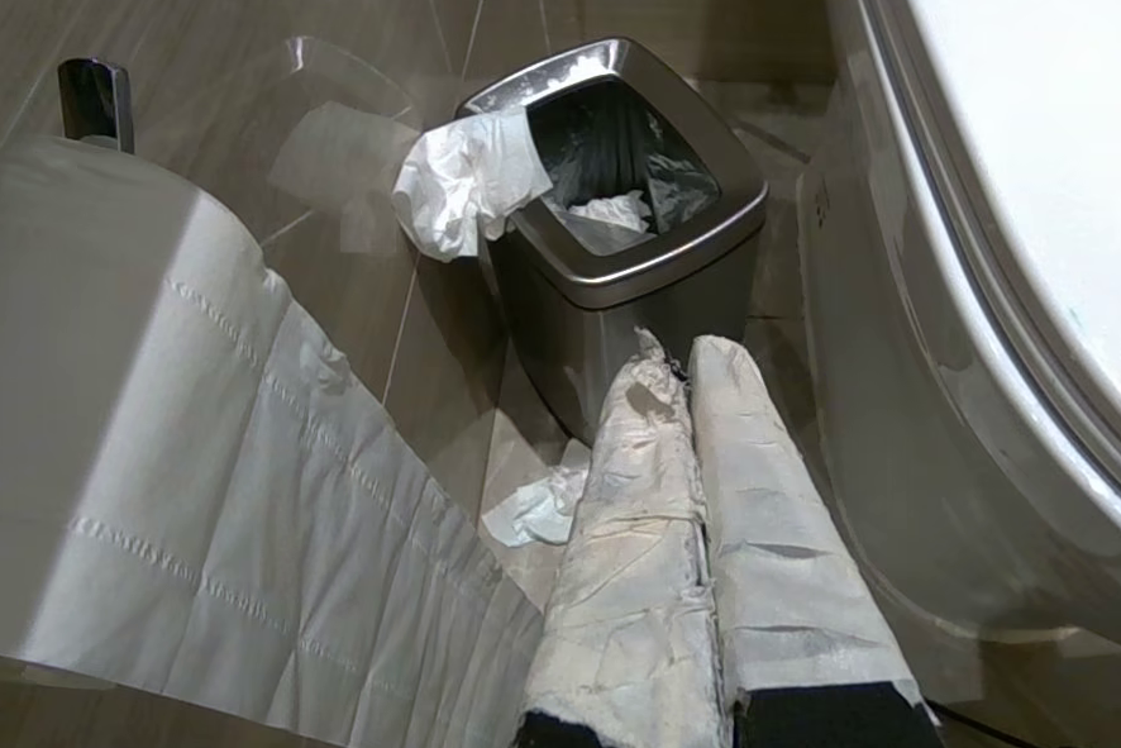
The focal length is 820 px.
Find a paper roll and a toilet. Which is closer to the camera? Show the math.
Paper roll: pixel (123, 499), depth: about 15.2 cm
Toilet: pixel (1106, 182), depth: about 36.7 cm
Compare the depths: 15.2 < 36.7
Answer: paper roll
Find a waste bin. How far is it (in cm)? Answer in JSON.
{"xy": [595, 277], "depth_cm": 56.7}
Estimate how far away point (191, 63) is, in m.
0.32
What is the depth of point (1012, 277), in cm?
36.1
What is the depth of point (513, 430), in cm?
86.9
